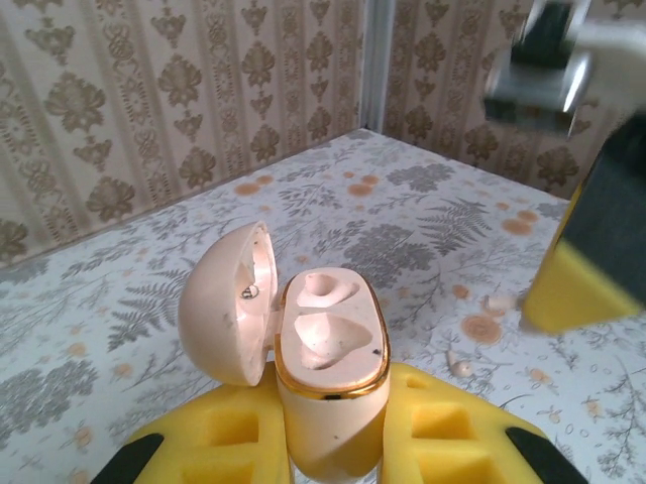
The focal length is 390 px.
Q1. Which has more distance from the camera: the spot at (509, 108) or the open charging case @ (328, 338)?
A1. spot at (509, 108)

Q2. depth check: the spot at (118, 223) beyond the spot at (382, 35)? Write 1 for yes and 0 for no.
A2. 0

Q3. Need the farther of the spot at (459, 119) and the spot at (407, 467) from the camera.
A3. spot at (459, 119)

Q4. Is the spot at (226, 395) farther from the camera than the spot at (385, 98), or is it the other way around?
A4. spot at (385, 98)

Q5. I need the actual distance from the open charging case @ (328, 338) to the spot at (509, 108), not the on-screen one. (in inches)
A5. 6.3

